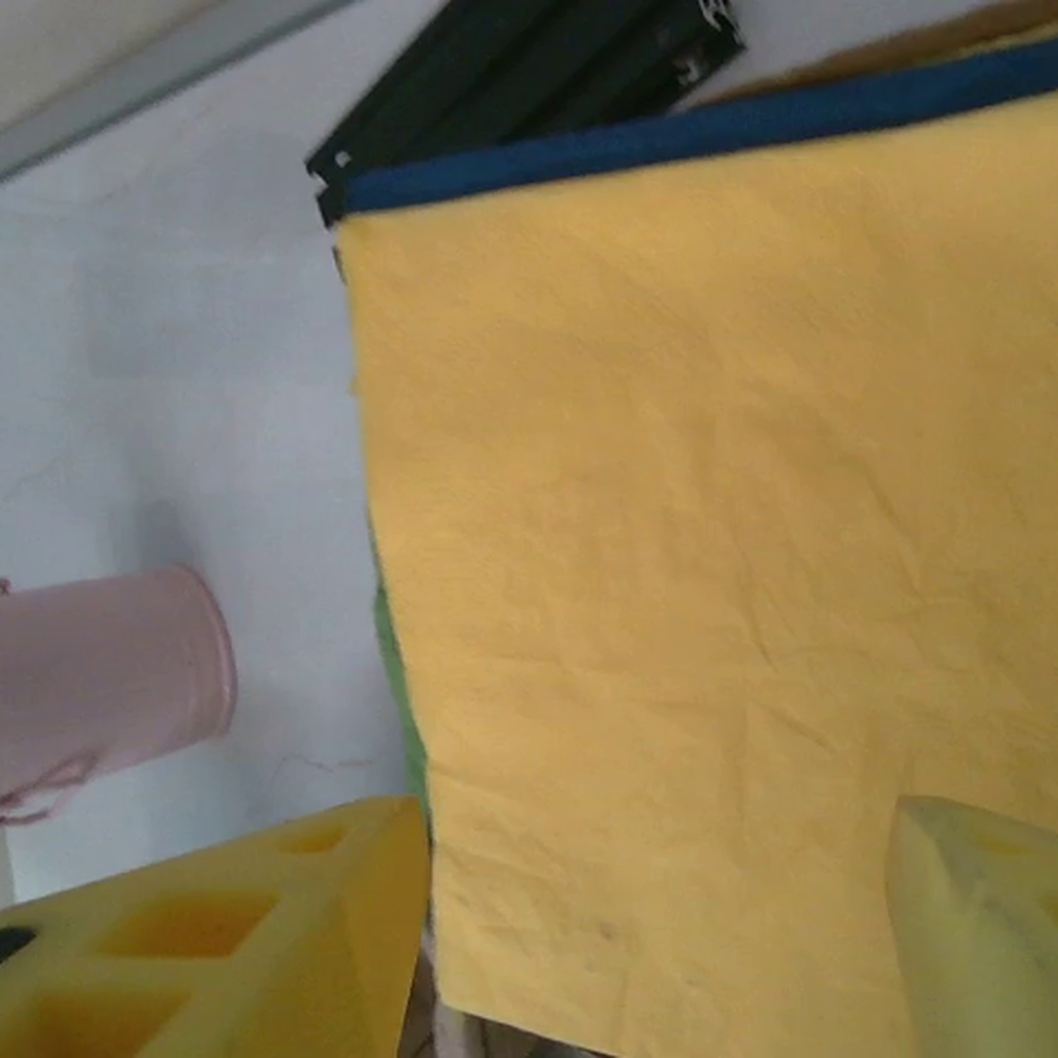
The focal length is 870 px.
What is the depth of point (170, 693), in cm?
38.2
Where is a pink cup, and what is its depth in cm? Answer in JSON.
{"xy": [80, 682], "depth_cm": 35.4}
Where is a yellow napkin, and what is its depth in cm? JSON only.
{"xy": [823, 479], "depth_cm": 15.6}
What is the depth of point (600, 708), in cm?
19.1
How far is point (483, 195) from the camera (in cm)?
17.4
